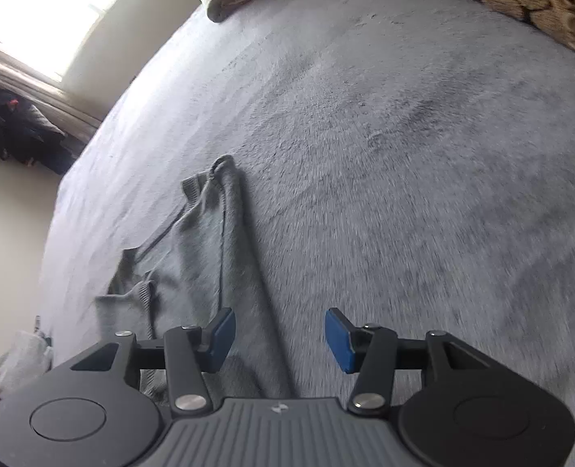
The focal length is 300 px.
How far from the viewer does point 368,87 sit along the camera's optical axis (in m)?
0.249

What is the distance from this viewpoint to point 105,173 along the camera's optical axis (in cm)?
78.2

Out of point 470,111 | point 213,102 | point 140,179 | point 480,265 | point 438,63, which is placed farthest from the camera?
point 140,179

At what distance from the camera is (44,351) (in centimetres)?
61.3

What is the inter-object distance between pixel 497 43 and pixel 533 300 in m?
0.212

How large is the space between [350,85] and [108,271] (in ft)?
1.609

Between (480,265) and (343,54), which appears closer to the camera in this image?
(480,265)

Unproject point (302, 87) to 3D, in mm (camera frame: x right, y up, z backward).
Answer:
(17, 163, -310)

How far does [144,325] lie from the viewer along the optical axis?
1.054ft

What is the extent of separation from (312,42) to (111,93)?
8.125 feet

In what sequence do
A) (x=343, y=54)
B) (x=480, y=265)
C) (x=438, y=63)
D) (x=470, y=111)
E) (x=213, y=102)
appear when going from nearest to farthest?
(x=480, y=265) < (x=470, y=111) < (x=438, y=63) < (x=343, y=54) < (x=213, y=102)

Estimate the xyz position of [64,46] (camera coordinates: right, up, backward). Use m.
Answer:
(-1.846, 1.588, -1.634)

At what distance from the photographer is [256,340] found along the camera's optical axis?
212 mm

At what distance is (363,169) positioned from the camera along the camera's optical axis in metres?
0.222

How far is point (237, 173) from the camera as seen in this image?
31.4cm

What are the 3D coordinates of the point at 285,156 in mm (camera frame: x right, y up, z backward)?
(-2, 74, -283)

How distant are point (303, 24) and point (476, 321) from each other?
43.6 centimetres

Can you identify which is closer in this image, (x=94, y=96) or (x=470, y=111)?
(x=470, y=111)

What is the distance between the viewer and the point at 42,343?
62.6 centimetres

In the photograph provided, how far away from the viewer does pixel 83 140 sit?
2043 mm

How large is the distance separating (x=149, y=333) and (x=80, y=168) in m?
1.365

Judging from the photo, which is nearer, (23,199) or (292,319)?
(292,319)

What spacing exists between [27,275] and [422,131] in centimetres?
233.3
